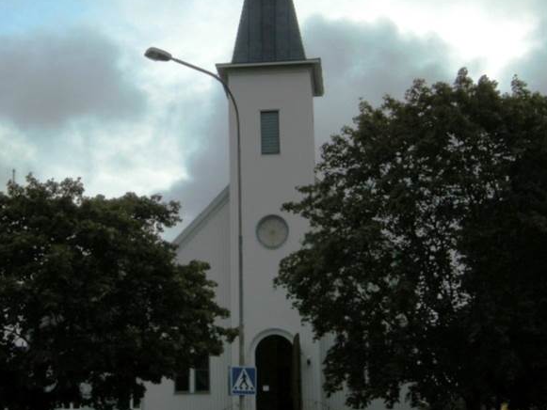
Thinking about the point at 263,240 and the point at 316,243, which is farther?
the point at 263,240

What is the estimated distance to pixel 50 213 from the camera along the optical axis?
27.3m

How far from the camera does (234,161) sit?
40.2m

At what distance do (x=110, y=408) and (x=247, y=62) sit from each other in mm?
16989

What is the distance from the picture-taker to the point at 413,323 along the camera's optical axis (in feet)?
86.0

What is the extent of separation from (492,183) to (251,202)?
573 inches

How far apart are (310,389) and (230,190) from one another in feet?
27.8

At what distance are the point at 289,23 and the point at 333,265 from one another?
16874 millimetres

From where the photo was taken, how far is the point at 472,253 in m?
26.0

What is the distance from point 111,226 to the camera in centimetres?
2763

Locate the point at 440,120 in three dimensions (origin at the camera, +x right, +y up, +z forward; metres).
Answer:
(4.46, 2.27, 25.99)

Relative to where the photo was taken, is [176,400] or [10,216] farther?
[176,400]

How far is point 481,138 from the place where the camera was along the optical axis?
2608cm

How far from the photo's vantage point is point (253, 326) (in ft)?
125

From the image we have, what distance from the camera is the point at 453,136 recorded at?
86.9 ft

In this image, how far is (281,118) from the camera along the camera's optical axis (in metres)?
39.6

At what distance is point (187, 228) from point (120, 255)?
500 inches

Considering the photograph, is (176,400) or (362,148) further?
(176,400)

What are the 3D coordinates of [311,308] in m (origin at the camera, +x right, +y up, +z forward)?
(1.08, -2.99, 27.84)

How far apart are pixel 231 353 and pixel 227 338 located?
27.9 ft

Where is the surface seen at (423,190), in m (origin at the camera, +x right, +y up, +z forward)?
(4.01, 0.40, 26.05)
